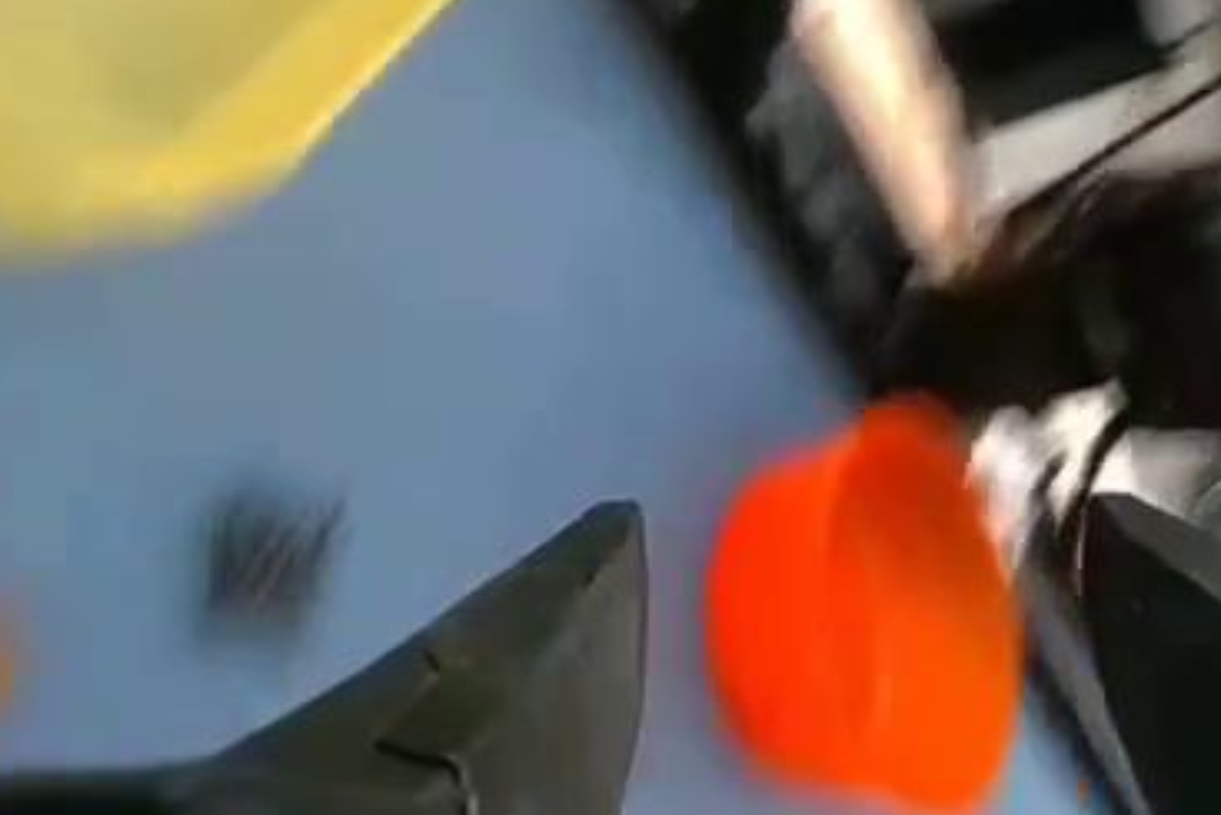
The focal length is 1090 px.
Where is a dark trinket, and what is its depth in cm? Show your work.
Location: (274, 547)
Edges: (239, 635), (284, 485)
Span in pixels = √((284 − 239)² + (635 − 485)²) = 157 px
True span ≈ 2.8 cm
Depth = focal length × true span / span in pixels = 1090 × 2.8 / 157 = 19.4 cm
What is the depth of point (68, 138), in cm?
18.4
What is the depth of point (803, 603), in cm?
28.5
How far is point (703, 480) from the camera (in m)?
0.317
